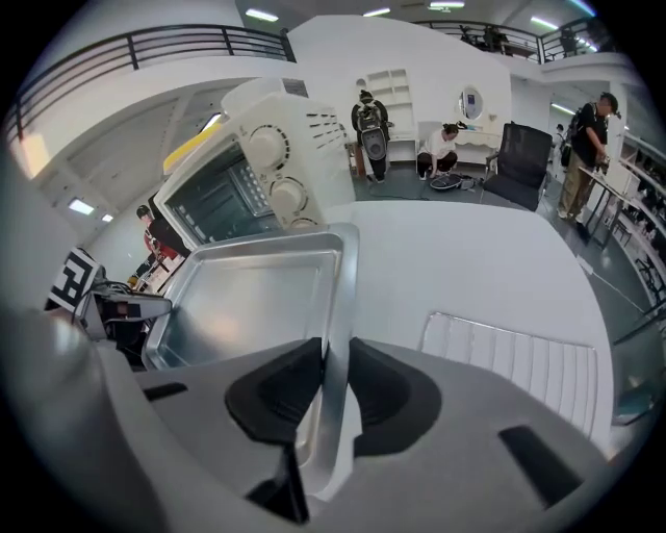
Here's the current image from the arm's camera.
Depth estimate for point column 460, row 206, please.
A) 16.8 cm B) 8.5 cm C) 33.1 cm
C)
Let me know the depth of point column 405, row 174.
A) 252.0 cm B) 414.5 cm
A)
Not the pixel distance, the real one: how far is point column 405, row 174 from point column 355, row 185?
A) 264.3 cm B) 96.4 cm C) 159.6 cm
B)
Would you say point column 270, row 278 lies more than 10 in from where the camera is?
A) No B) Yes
A)
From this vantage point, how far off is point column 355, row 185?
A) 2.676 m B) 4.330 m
A)
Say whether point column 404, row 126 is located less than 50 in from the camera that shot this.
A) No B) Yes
A)
